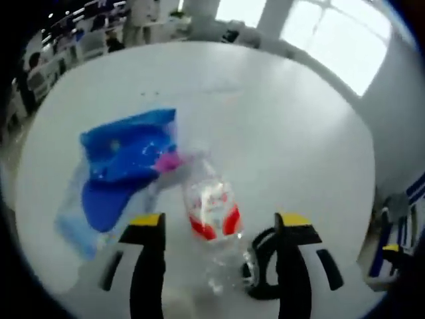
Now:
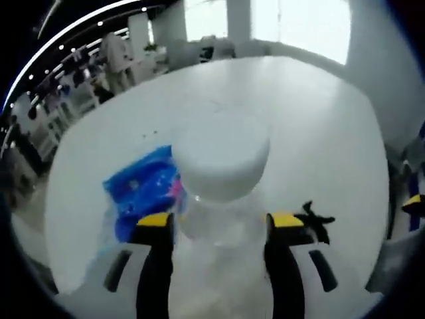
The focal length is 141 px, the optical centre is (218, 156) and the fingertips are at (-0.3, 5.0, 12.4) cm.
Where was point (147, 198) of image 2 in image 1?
[126, 165]
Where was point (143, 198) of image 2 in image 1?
[121, 164]
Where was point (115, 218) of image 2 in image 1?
[84, 180]
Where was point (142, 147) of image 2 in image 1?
[138, 106]
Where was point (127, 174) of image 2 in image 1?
[109, 131]
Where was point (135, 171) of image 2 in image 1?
[121, 130]
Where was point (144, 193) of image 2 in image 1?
[124, 158]
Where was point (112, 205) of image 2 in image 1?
[85, 163]
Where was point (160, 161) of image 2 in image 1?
[151, 125]
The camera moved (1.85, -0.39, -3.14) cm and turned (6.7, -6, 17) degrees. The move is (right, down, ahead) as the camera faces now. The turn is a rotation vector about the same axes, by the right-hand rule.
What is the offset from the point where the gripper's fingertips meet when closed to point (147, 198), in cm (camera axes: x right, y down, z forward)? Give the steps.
Same point in image 1: (126, 165)
Lens distortion: too large to triangulate
Depth ≈ 18.2 cm
Right of the camera ≈ -10.3 cm
Down from the camera ≈ 6.1 cm
From the fingertips = (right, down, depth) - fingertips = (-10.3, 6.1, 18.2) - (-0.3, 5.0, 12.4) = (-10.0, 1.1, 5.8) cm
Between the fingers? no
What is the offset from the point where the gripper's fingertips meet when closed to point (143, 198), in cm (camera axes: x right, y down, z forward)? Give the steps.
Same point in image 1: (121, 164)
Lens distortion: too large to triangulate
Depth ≈ 18.2 cm
Right of the camera ≈ -11.2 cm
Down from the camera ≈ 6.2 cm
From the fingertips = (right, down, depth) - fingertips = (-11.2, 6.2, 18.2) - (-0.3, 5.0, 12.4) = (-10.9, 1.2, 5.8) cm
Between the fingers? no
